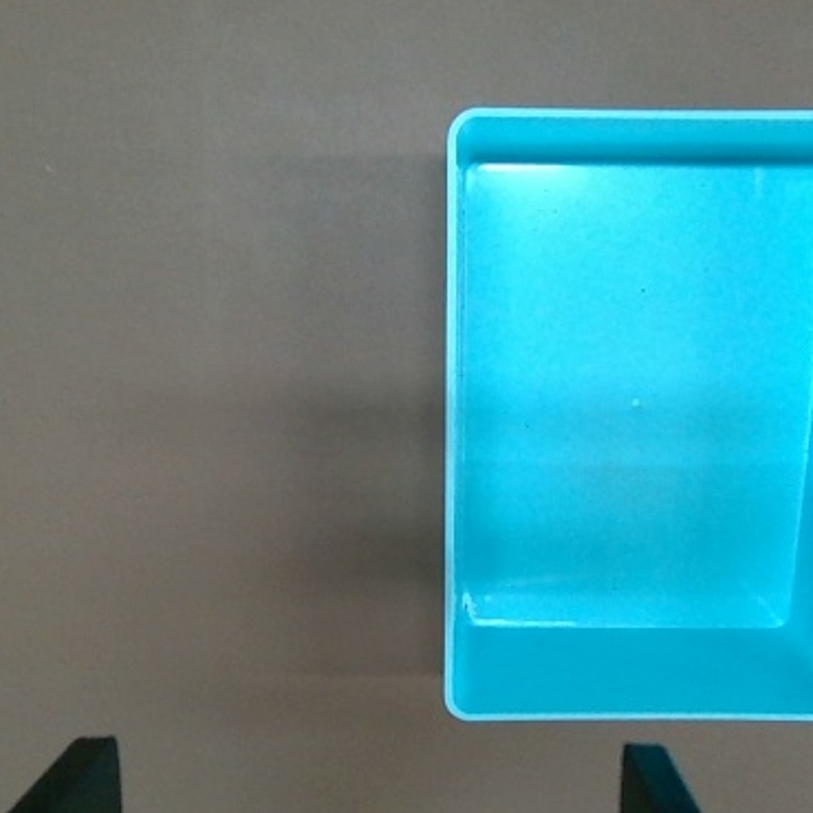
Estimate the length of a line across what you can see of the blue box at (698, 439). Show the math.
Actual size ≈ 31.6 cm
Endpoints: (697, 716), (700, 112)
Size in pixels = √((700 − 697)² + (716 − 112)²) = 604 px
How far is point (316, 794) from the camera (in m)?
0.597
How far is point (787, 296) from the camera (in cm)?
51.4
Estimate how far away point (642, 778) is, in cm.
13.3
